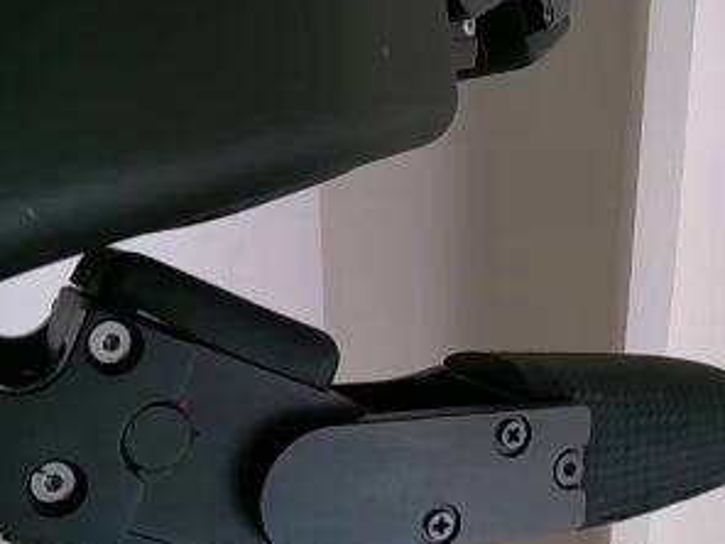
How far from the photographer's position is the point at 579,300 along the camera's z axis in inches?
16.24

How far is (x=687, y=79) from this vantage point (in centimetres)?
35.6

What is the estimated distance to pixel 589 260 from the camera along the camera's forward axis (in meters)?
0.406

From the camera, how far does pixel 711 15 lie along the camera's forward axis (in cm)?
36.6
